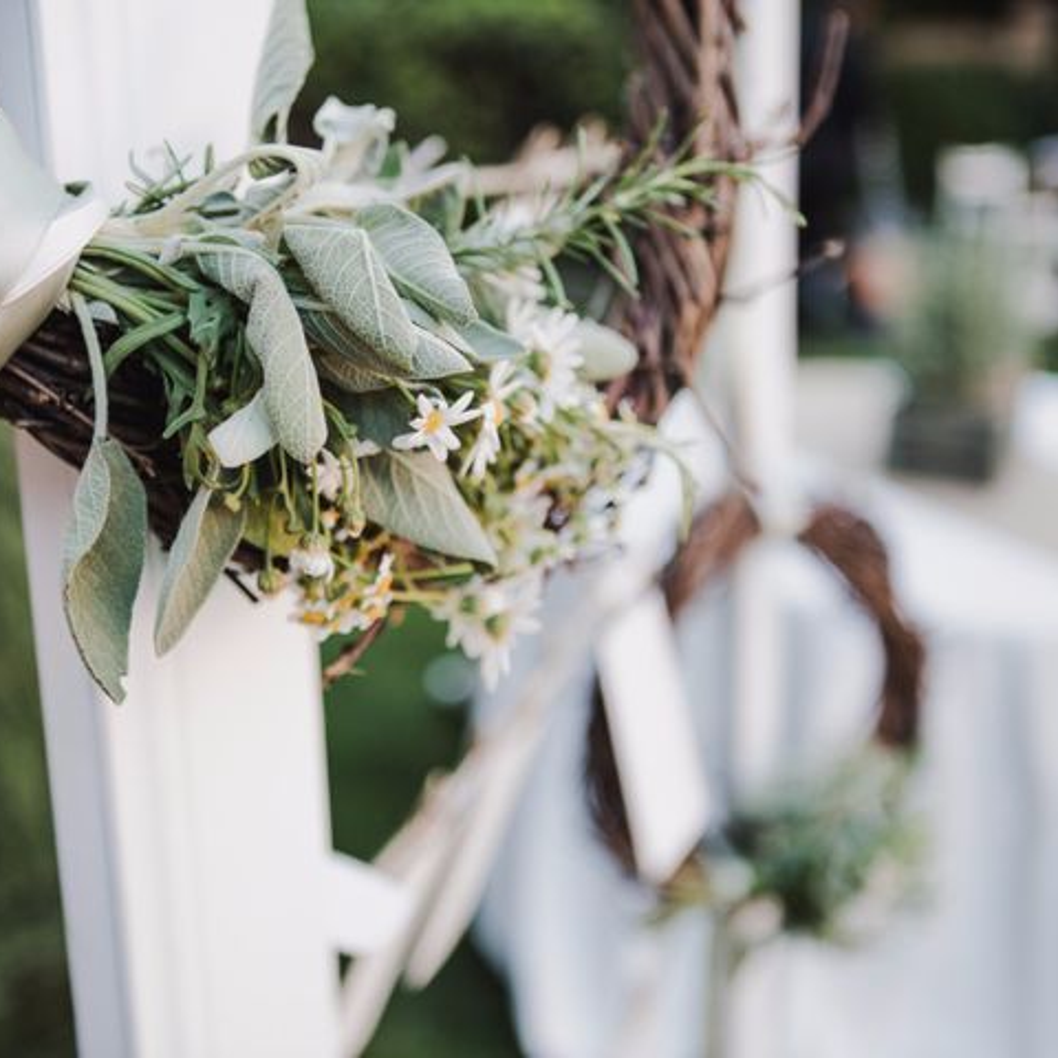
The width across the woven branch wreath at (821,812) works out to 0.26 m.
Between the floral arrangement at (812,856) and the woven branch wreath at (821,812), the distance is 0.03 m.
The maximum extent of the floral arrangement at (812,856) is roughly 0.17 m.
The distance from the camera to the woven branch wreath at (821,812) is 1.20 m.
